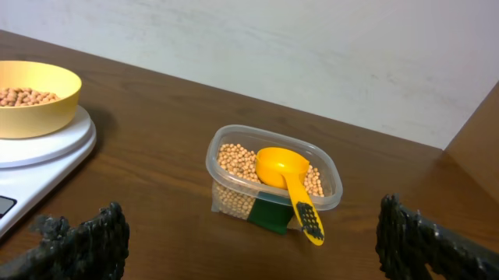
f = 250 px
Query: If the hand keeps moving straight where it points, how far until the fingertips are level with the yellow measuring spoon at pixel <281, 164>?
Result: Approximately 19.8 cm.
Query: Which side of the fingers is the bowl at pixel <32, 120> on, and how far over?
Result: It comes to 21.6 cm left.
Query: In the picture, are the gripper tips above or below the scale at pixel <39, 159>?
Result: In the picture, the gripper tips are below the scale at pixel <39, 159>.
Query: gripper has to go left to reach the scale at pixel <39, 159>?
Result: yes
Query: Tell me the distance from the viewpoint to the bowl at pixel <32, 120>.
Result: Its depth is about 25.1 cm.
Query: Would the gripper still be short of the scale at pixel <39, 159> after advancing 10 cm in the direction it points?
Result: yes
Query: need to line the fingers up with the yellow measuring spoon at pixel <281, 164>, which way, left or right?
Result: I'd say right.
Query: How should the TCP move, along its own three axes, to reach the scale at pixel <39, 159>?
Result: It's 21.9 cm left, 5.8 cm down and 15.7 cm forward in the gripper's frame.
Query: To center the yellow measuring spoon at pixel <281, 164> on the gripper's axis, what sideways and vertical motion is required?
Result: Go 4.1 cm right and 8.6 cm down.
